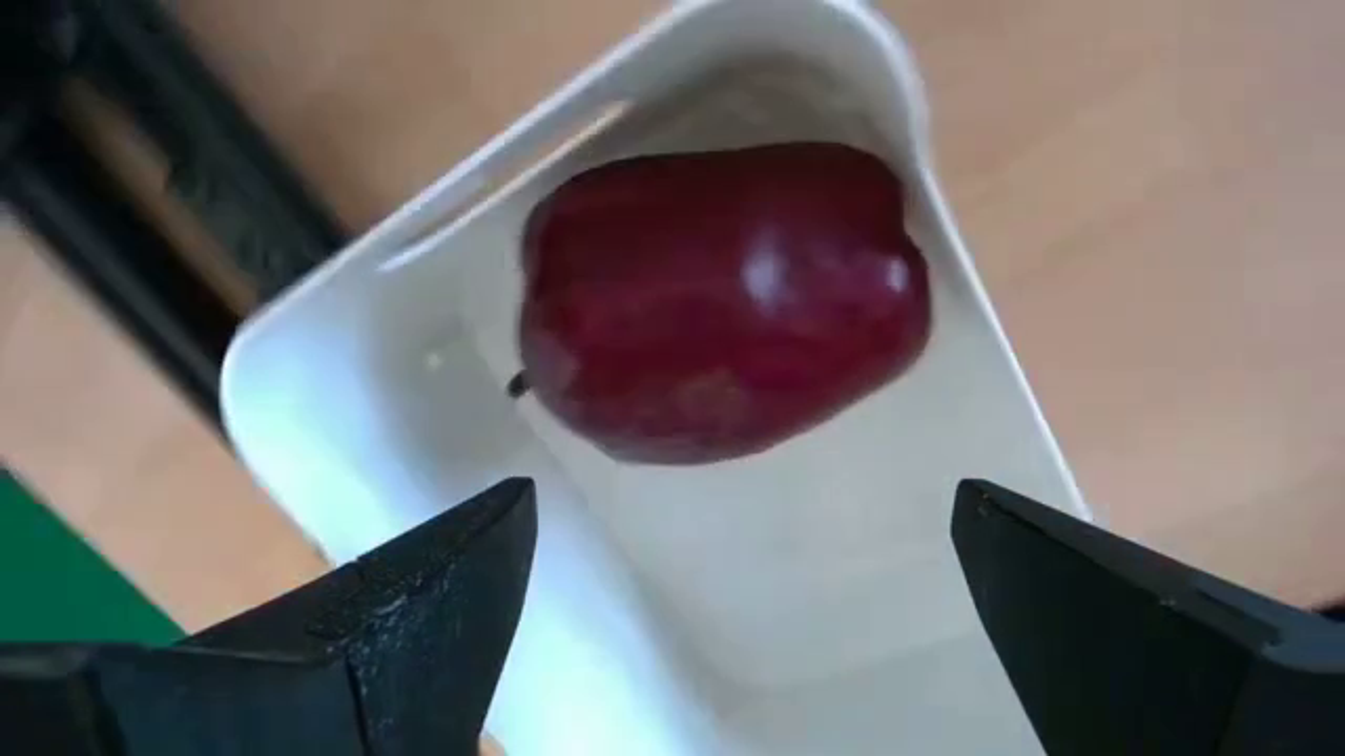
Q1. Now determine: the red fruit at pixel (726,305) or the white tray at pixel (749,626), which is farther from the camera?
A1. the white tray

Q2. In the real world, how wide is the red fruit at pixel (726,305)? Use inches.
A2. 2.9 in

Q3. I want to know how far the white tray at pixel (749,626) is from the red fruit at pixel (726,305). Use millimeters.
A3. 151 mm

